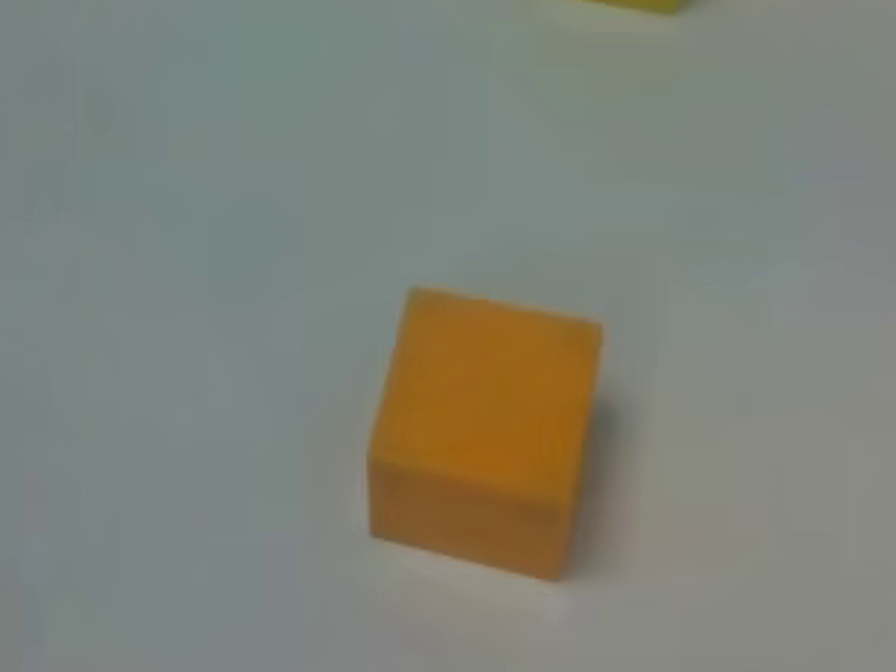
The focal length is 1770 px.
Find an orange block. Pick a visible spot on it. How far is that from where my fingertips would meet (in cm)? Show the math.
Where the fingertips would meet: at (252, 557), depth: about 12.0 cm
Orange block: at (490, 388), depth: about 35.3 cm
Forward = object depth - fingertip depth = 35.3 - 12.0 = 23.3 cm
Right of the fingertips: about 5.2 cm
Down from the fingertips: about 2.4 cm
Straight-line distance = sqrt(forward^2 + right^2 + down^2) = sqrt(23.3^2 + 5.2^2 + 2.4^2) = 24.0 cm
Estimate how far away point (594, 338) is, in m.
0.36
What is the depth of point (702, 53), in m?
0.45
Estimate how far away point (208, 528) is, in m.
0.38
